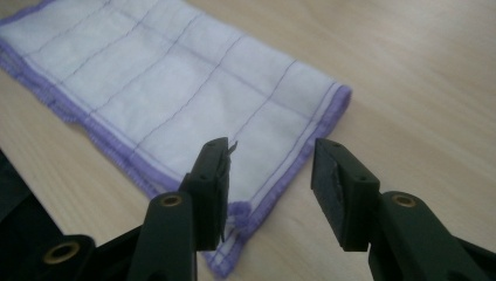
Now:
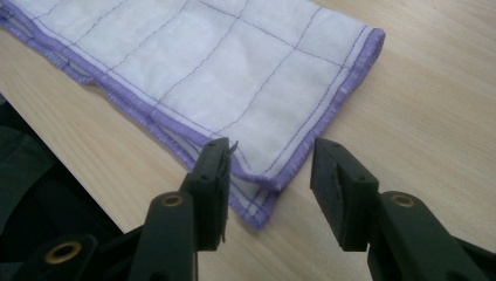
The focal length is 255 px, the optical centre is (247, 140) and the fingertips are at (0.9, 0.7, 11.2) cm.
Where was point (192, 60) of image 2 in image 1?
[172, 105]
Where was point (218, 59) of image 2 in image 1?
[196, 105]
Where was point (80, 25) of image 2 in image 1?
[68, 64]
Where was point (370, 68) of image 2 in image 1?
[337, 122]
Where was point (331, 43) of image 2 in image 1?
[302, 97]
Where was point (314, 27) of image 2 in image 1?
[287, 80]
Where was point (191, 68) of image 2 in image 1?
[170, 113]
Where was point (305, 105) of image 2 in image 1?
[275, 156]
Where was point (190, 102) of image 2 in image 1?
[167, 148]
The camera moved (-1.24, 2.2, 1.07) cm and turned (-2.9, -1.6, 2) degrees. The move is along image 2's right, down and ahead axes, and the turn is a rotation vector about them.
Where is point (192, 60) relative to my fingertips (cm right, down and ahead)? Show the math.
In image 1: (172, 105)
Lens distortion: small
Without the rotation = (172, 105) rotated by (2.9, 1.6, -2) degrees = (178, 95)
Parallax in y = 95 - 60 = 35 px
Pixels from centre = 95 - 140 = -45 px
Depth = (focal length · move down - pixels from centre · move ahead) / parallax = (255 · 2.2 - (-45) · 1.07) / 35 = (561 - (-48.15)) / 35 = 609.15 / 35 = 17.4 cm
Right of the camera = (x - centre x) · depth / focal length = (192 - 247) · 17.4 / 255 = -3.8 cm
Down from the camera = (y - centre y) · depth / focal length = (60 - 140) · 17.4 / 255 = -5.5 cm
From the fingertips = (right, down, depth) - fingertips = (-3.8, -5.5, 17.4) - (0.9, 0.7, 11.2) = (-4.7, -6.2, 6.2) cm
Between the fingers? no
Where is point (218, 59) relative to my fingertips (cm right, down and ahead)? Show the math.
In image 1: (196, 105)
Lens distortion: small
Without the rotation = (196, 105) rotated by (2.9, 1.6, -2) degrees = (202, 94)
Parallax in y = 94 - 59 = 35 px
Pixels from centre = 94 - 140 = -46 px
Depth = (focal length · move down - pixels from centre · move ahead) / parallax = (255 · 2.2 - (-46) · 1.07) / 35 = (561 - (-49.22)) / 35 = 610.22 / 35 = 17.4 cm
Right of the camera = (x - centre x) · depth / focal length = (218 - 247) · 17.4 / 255 = -2.0 cm
Down from the camera = (y - centre y) · depth / focal length = (59 - 140) · 17.4 / 255 = -5.5 cm
From the fingertips = (right, down, depth) - fingertips = (-2.0, -5.5, 17.4) - (0.9, 0.7, 11.2) = (-2.9, -6.2, 6.2) cm
Between the fingers? no
